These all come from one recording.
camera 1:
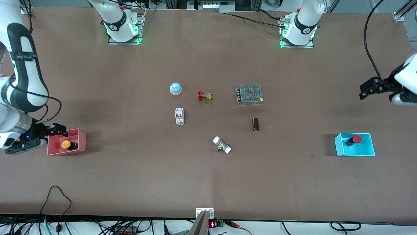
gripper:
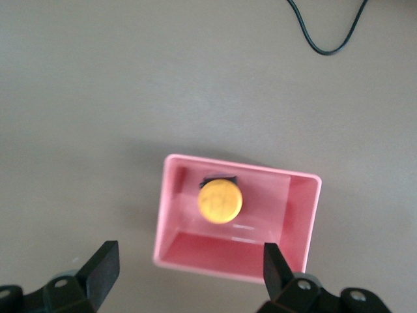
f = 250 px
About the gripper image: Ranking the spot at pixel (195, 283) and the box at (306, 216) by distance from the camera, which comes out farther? My answer is the spot at pixel (195, 283).
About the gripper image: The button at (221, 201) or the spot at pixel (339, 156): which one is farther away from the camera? The spot at pixel (339, 156) sits farther back.
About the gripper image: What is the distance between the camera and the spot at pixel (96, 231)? Maybe 31.8 cm.
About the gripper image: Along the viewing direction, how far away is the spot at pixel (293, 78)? Looks like 29.1 cm.
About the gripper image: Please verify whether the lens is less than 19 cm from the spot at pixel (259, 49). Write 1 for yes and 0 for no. 0
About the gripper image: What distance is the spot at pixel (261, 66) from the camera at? It's 29.2 cm away.
